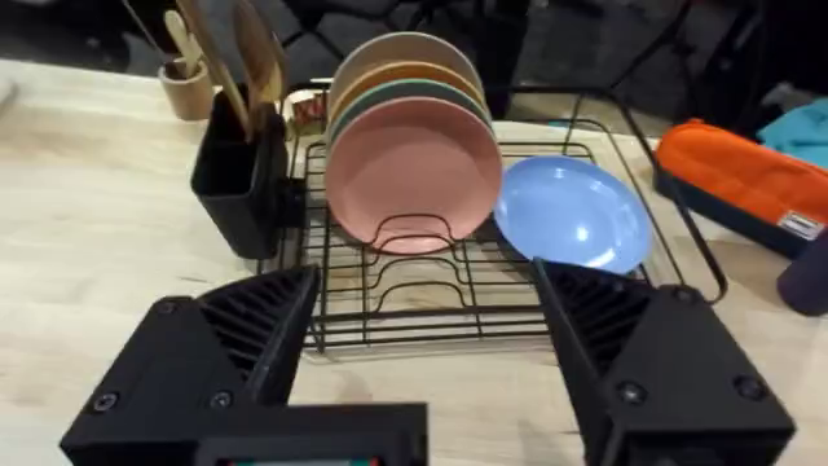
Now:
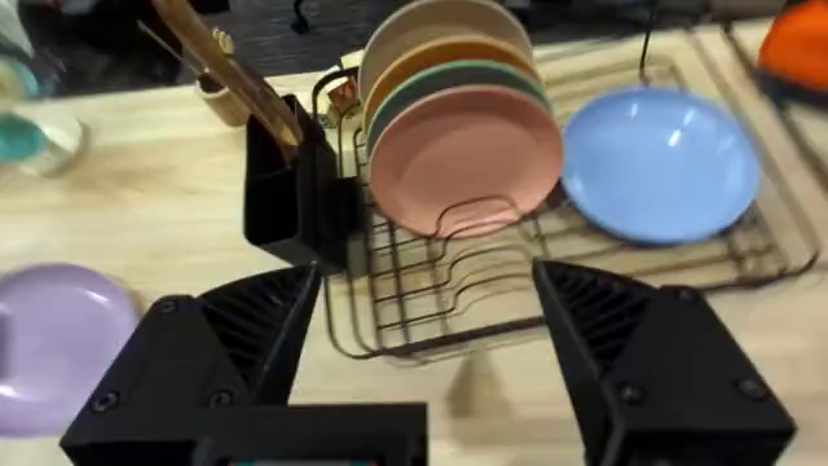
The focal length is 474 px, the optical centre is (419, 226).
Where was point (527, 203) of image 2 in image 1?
[459, 231]
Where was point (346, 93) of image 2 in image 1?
[308, 111]
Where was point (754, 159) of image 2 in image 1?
[648, 225]
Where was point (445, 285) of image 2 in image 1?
[373, 288]
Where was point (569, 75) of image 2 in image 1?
[506, 142]
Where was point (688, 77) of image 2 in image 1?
[601, 163]
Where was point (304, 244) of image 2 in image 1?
[250, 210]
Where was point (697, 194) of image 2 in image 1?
[603, 248]
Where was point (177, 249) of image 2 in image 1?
[90, 216]
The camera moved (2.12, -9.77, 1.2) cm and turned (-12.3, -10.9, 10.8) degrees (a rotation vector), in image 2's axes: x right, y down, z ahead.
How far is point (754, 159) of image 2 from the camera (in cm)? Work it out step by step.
Same point in image 1: (648, 225)
Lens distortion: small
Corrected for the turn = (648, 225) rotated by (12.3, 10.9, -10.8) degrees = (768, 55)
Parallax in y = 55 - 159 = -104 px
Pixels from centre = 55 - 226 = -171 px
Depth = (focal length * move down - pixels from centre * move ahead) / parallax = (474 * (-9.77) - (-171) * 1.2) / (-104) = (-4630.98 - (-205.2)) / (-104) = -4425.78 / (-104) = 42.6 cm
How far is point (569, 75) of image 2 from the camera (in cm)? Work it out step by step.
Same point in image 1: (506, 142)
Lens distortion: small
Corrected for the turn = (506, 142) rotated by (12.3, 10.9, -10.8) degrees = (583, -3)
Parallax in y = -3 - 75 = -78 px
Pixels from centre = -3 - 226 = -229 px
Depth = (focal length * move down - pixels from centre * move ahead) / parallax = (474 * (-9.77) - (-229) * 1.2) / (-78) = (-4630.98 - (-274.8)) / (-78) = -4356.18 / (-78) = 55.8 cm
